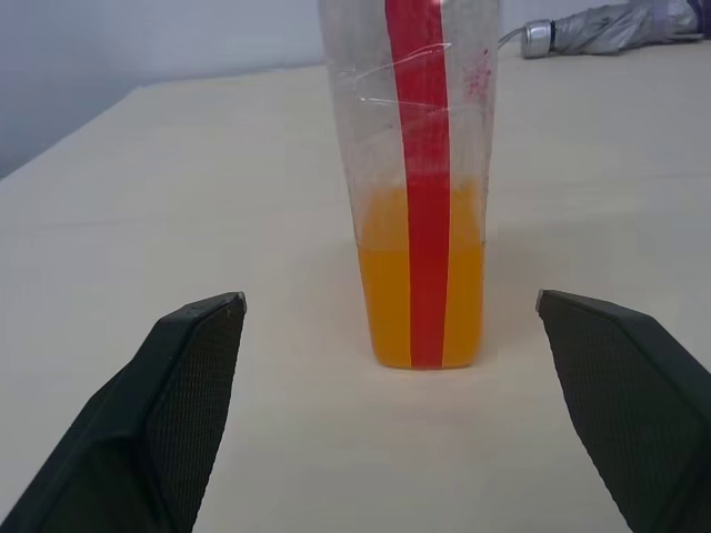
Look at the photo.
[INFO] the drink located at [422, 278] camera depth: 15 centimeters
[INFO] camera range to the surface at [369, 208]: 14 centimeters
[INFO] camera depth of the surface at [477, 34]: 11 centimeters
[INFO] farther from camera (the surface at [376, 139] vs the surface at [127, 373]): The surface at [376, 139]
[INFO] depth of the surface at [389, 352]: 17 centimeters
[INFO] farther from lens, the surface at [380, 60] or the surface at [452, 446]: The surface at [452, 446]
